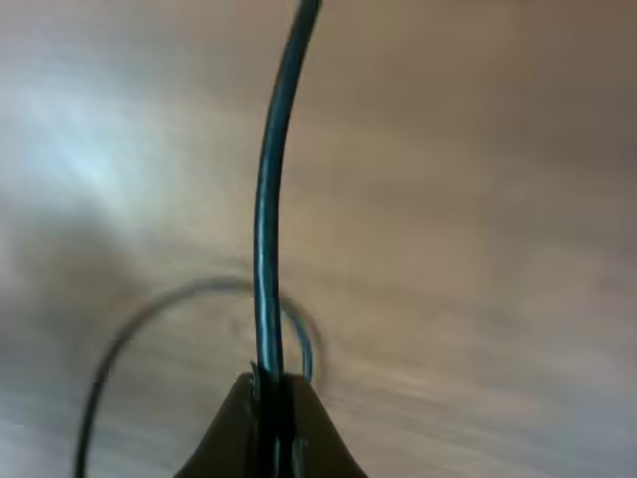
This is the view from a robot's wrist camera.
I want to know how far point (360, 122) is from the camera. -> 10.7 in
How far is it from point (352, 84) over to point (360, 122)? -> 1.0 in
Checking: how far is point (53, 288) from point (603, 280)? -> 13.2 in
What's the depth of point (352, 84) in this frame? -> 10.8 in
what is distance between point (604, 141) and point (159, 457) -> 12.8 in
